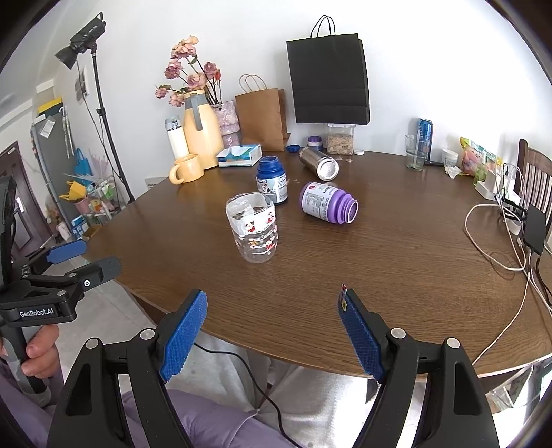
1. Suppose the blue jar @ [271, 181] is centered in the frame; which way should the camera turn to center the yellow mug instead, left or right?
Left.
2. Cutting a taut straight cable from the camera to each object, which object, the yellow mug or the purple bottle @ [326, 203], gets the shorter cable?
The purple bottle.
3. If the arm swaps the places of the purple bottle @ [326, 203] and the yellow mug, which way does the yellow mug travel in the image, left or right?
Right.
